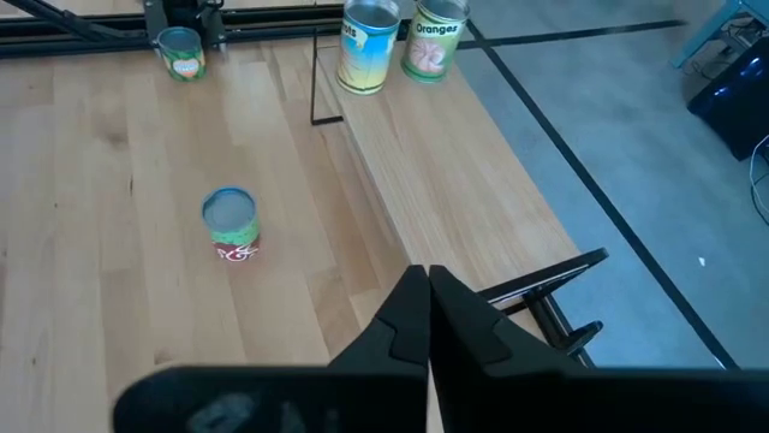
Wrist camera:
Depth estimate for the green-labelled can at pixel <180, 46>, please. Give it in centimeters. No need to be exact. About 62 cm from the camera.
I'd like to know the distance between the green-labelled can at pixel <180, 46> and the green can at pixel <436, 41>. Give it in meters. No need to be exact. My estimate is 0.42 m.
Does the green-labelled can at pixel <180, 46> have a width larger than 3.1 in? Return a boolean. False
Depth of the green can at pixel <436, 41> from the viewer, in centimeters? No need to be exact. 49 cm from the camera.
